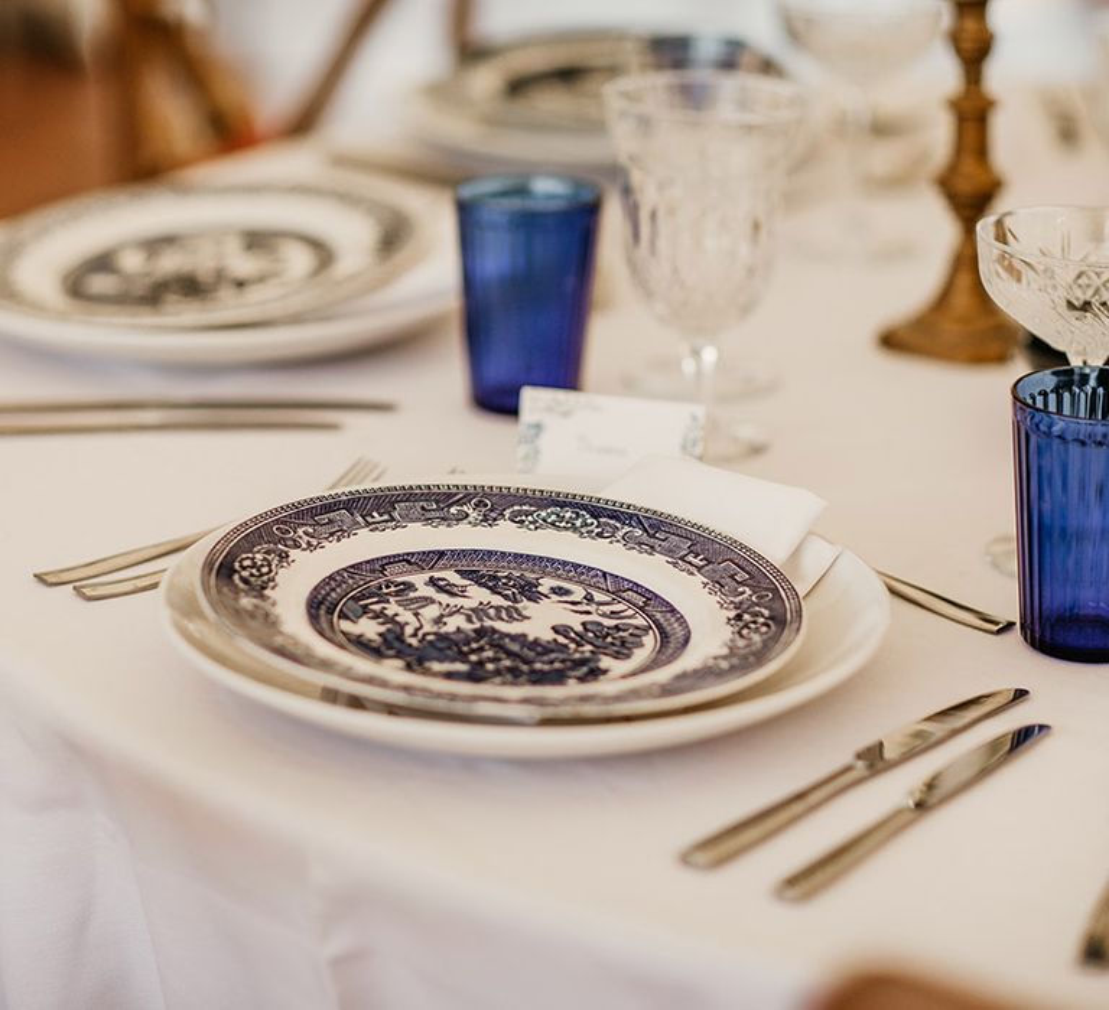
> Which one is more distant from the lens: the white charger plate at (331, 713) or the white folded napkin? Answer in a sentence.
Of the white charger plate at (331, 713) and the white folded napkin, the more distant from the viewpoint is the white folded napkin.
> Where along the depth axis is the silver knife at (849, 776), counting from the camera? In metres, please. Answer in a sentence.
Looking through the camera, the silver knife at (849, 776) is about 0.996 metres away.
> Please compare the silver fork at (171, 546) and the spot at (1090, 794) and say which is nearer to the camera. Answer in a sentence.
Of the silver fork at (171, 546) and the spot at (1090, 794), the one in front from the camera's view is the spot at (1090, 794).
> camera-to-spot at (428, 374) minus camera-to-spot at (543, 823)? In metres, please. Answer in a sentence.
The spot at (428, 374) is farther from the camera than the spot at (543, 823) by 0.495 metres.
